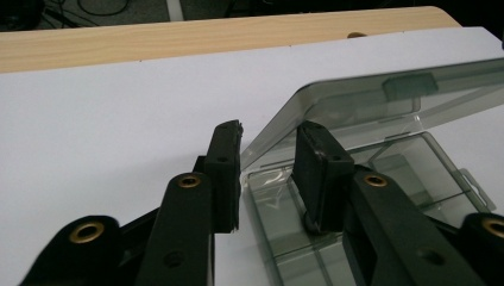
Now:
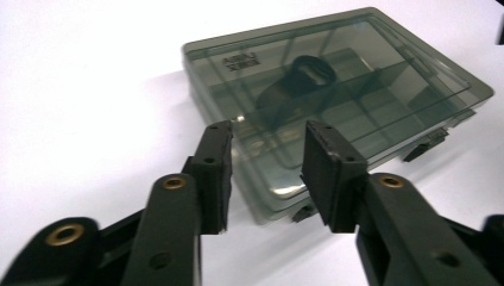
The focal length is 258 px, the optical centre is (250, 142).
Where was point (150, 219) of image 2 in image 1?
on the gripper
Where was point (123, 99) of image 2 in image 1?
hidden
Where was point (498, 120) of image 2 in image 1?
out of view
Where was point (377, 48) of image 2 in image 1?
[430, 163]
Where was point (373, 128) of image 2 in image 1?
hidden
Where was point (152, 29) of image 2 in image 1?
[214, 121]
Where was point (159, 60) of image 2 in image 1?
hidden
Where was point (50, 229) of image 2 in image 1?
on the gripper
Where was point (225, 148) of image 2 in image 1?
on the gripper
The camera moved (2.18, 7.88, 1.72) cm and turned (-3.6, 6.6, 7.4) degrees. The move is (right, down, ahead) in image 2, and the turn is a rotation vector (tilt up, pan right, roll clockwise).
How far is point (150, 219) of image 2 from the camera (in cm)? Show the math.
Match in image 1: it moves with the camera, so can't triangulate
Depth ≈ 5.9 cm
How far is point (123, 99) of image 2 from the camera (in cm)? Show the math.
Match in image 1: hidden, so can't triangulate
Depth ≈ 20.6 cm
